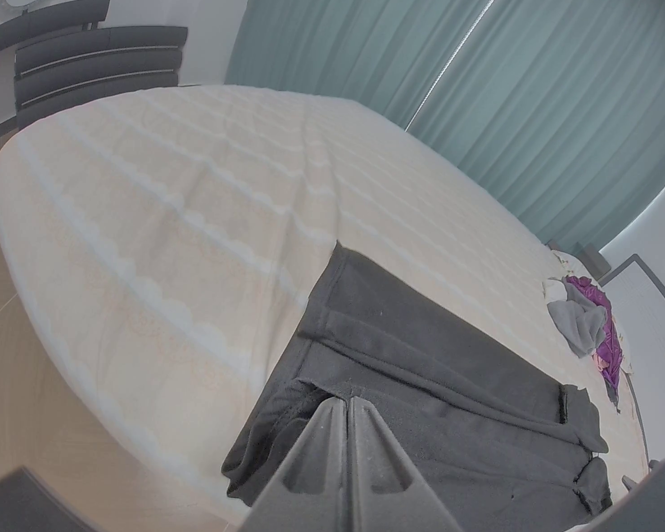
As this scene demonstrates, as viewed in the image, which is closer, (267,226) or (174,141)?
(267,226)

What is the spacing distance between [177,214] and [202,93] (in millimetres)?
438

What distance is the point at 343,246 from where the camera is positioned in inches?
9.55

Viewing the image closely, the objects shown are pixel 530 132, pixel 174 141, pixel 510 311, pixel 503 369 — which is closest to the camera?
pixel 503 369

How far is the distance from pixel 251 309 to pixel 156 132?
1.016 ft

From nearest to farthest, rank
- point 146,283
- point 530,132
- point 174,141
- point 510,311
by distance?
point 146,283, point 174,141, point 510,311, point 530,132

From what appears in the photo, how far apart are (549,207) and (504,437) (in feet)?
6.03

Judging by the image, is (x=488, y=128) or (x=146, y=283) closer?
(x=146, y=283)

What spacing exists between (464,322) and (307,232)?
0.20 meters

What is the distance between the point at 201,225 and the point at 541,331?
1.910 ft

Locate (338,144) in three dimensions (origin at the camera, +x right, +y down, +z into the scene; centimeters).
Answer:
(1.1, -27.1, 48.9)

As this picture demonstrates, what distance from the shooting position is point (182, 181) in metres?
0.22

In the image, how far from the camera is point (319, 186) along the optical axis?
31.9cm

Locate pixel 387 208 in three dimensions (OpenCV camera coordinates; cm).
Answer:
(8.8, -9.4, 36.7)

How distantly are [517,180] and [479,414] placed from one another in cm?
172.8

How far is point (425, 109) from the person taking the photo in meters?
1.32

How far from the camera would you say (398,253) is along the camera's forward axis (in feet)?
0.97

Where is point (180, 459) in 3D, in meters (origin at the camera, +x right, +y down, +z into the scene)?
(-0.089, 0.106, 0.092)

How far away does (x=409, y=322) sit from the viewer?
198mm

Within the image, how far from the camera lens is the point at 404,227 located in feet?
1.14

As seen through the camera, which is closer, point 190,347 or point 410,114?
point 190,347

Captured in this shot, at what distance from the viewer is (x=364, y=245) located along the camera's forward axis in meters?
0.27

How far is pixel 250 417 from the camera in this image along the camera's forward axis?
0.12 m
